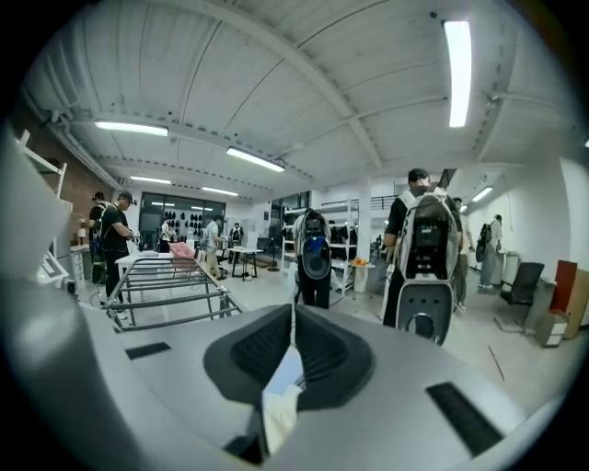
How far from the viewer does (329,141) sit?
7.256 feet

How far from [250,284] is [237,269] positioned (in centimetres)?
137.1

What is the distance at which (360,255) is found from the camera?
2935 millimetres

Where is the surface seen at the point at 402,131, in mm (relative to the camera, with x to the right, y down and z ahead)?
(1691, -1711, 1562)

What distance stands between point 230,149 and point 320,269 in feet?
7.572

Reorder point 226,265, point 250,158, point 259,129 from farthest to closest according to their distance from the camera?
point 226,265 → point 250,158 → point 259,129

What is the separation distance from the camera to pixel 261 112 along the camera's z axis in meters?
1.578

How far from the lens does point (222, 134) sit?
6.497 ft

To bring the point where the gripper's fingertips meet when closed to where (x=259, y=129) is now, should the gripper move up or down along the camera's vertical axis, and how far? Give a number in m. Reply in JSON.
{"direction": "up", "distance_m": 1.883}

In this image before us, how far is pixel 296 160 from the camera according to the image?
9.764 feet

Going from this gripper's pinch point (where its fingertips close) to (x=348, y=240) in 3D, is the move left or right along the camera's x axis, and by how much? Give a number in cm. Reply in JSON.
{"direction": "right", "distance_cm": 100.8}

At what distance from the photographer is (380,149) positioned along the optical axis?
7.167ft

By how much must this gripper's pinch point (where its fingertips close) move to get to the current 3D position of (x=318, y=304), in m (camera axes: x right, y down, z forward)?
(0.292, 0.821, 1.582)

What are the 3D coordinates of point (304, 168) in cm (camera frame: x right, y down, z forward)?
(18.8, -180.0, 338.6)

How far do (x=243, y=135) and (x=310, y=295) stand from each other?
286.3 centimetres

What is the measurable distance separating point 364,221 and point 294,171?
6.991ft

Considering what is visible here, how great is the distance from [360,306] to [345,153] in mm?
2977

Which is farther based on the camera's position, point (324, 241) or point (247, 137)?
point (247, 137)

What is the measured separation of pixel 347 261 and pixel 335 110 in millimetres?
2557

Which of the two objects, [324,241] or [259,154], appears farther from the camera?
[259,154]

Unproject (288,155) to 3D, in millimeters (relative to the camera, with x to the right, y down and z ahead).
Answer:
(-185, -1808, 2793)

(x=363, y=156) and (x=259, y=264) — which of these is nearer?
(x=363, y=156)

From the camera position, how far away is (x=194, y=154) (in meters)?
2.445

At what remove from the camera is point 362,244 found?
2926mm

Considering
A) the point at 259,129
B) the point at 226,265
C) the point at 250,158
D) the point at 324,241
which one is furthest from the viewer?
the point at 226,265

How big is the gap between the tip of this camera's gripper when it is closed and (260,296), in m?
2.661

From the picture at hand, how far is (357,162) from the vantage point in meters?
2.807
